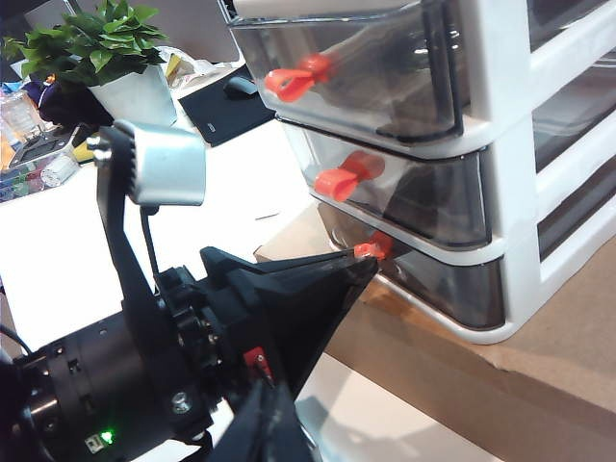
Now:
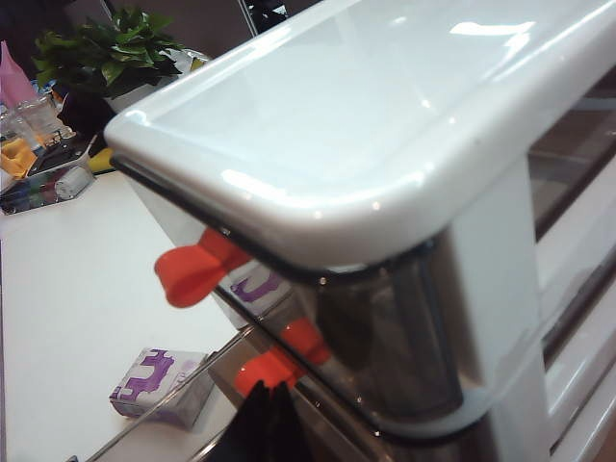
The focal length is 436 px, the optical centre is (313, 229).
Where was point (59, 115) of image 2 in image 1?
[39, 109]
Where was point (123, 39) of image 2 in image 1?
[111, 28]
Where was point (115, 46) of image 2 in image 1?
[103, 34]
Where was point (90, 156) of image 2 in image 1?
[74, 146]
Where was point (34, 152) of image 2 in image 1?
[12, 147]
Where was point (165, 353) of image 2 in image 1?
hidden
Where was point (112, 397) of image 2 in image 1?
hidden
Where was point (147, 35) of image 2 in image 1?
[134, 24]
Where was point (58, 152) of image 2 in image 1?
[39, 144]
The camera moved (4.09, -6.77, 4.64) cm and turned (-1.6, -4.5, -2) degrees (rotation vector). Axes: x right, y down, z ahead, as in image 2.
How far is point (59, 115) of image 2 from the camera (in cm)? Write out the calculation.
Same point in image 1: (39, 109)
Lens distortion: small
Corrected for the turn = (39, 109) rotated by (1.6, 4.5, 2) degrees = (87, 93)
Disparity in x = 87 - 59 = 28 px
Pixels from centre = 87 - 313 = -226 px
Depth = (focal length × move right - pixels from centre × move ahead) / disparity = (436 × 4.09 - (-226) × 4.64) / 28 = (1783.24 - (-1048.64)) / 28 = 2831.88 / 28 = 101.1 cm
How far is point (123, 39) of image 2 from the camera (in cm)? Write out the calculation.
Same point in image 1: (111, 28)
Lens distortion: small
Corrected for the turn = (111, 28) rotated by (1.6, 4.5, 2) degrees = (156, 14)
Disparity in x = 156 - 123 = 33 px
Pixels from centre = 156 - 313 = -157 px
Depth = (focal length × move right - pixels from centre × move ahead) / disparity = (436 × 4.09 - (-157) × 4.64) / 33 = (1783.24 - (-728.48)) / 33 = 2511.72 / 33 = 76.1 cm
